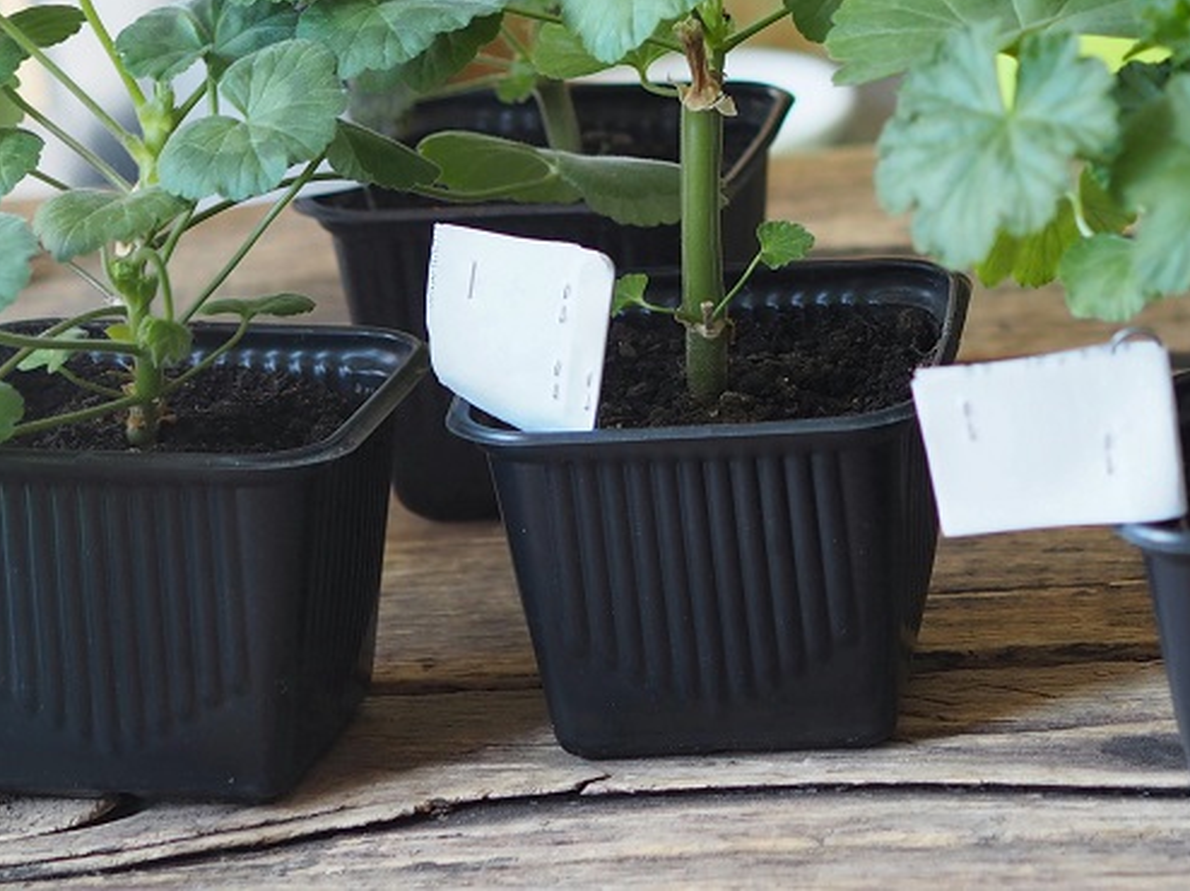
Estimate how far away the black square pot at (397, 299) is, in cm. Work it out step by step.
Edges: (786, 94), (396, 490)
Real span ≈ 12.7 cm
Span in the image = sqrt((786 - 396)^2 + (490 - 94)^2) = 556 px
Focal length ≈ 7130 px
Depth = focal length * real span / span in the image = 7130 * 12.7 / 556 = 162.9 cm
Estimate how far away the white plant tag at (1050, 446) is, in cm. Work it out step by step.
Edges: (926, 458), (1176, 417)
Real span ≈ 5.0 cm
Span in the image = sqrt((1176 - 926)^2 + (458 - 417)^2) = 253 px
Depth = focal length * real span / span in the image = 7130 * 5.0 / 253 = 140.9 cm
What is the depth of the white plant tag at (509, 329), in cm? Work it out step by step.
Edges: (520, 236), (520, 430)
Real span ≈ 4.0 cm
Span in the image = 430 - 236 = 194 px
Depth = focal length * real span / span in the image = 7130 * 4.0 / 194 = 147.0 cm
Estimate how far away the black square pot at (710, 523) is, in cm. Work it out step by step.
Edges: (449, 429), (919, 429)
Real span ≈ 9.7 cm
Span in the image = 919 - 449 = 470 px
Depth = focal length * real span / span in the image = 7130 * 9.7 / 470 = 147.2 cm
